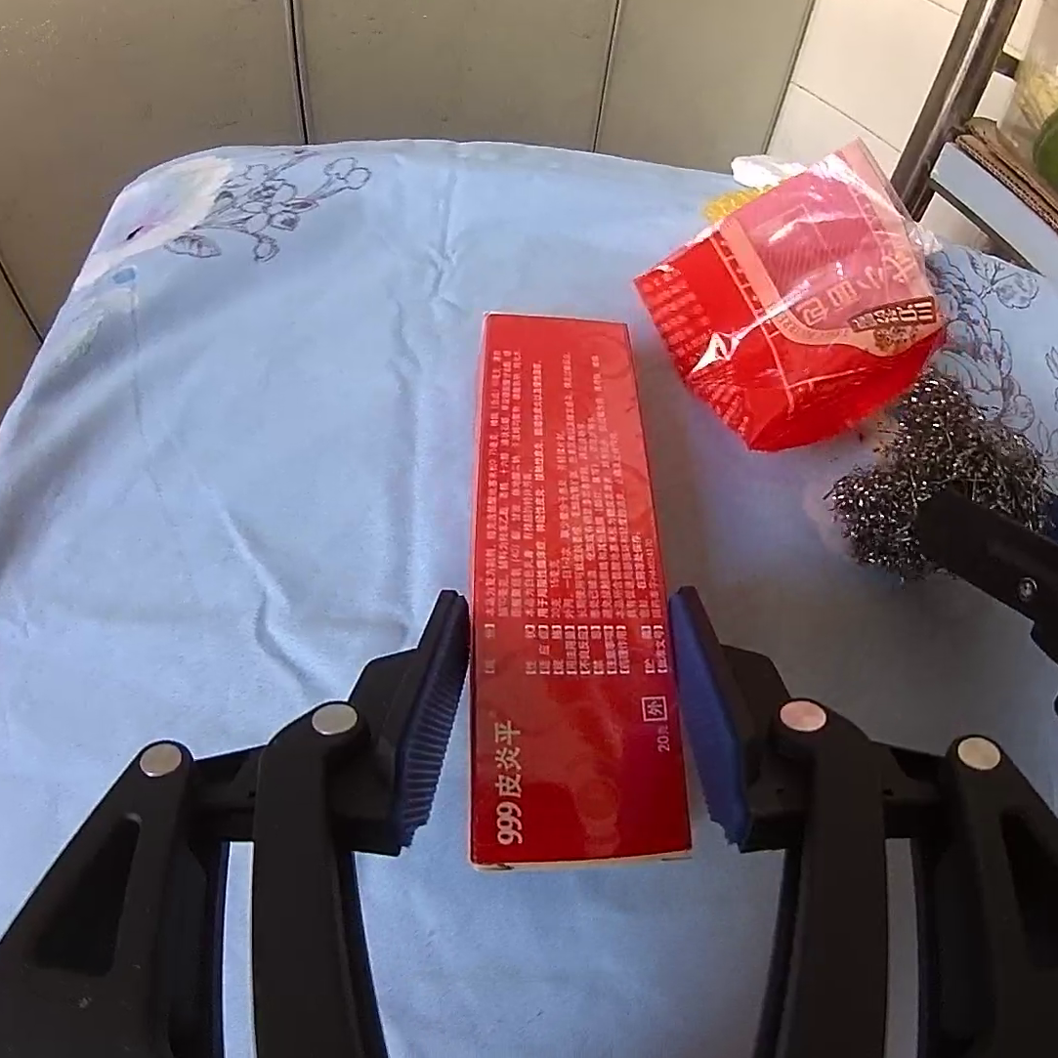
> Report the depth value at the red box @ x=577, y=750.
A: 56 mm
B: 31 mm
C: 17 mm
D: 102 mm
D
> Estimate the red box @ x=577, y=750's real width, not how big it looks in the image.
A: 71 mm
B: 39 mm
B
